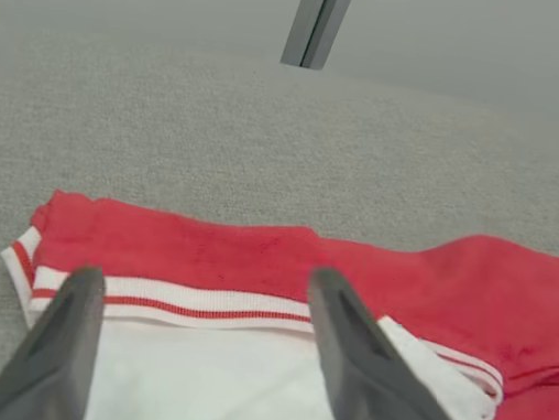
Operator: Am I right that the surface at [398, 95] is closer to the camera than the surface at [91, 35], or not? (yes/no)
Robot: No.
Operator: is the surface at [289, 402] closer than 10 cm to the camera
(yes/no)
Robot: No.
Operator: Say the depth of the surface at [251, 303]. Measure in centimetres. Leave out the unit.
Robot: 20.0
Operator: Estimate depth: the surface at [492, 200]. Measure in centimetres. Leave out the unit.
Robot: 33.7
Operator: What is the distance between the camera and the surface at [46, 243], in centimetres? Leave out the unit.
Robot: 18.9
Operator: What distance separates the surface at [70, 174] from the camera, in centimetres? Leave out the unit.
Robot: 24.2
